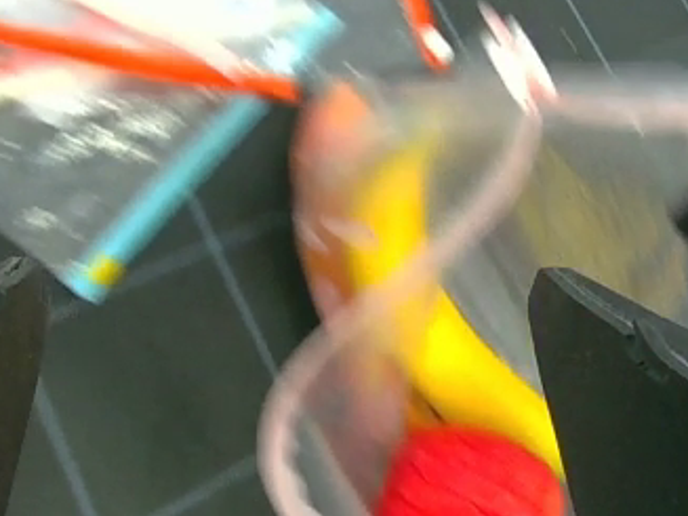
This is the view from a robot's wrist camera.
What's the depth of the point at (383, 470) in this frame? Answer in a sentence.
Measured from the camera, the point at (383, 470) is 31.6 cm away.
What's the camera depth reading for the point at (150, 62)? Answer in a sentence.
The z-distance from the camera to the point at (150, 62) is 43.1 cm.
How do the point at (564, 432) and the point at (68, 426) compare, which is closer to the camera? Answer in a sentence.
Measured from the camera, the closer of the point at (564, 432) and the point at (68, 426) is the point at (564, 432).
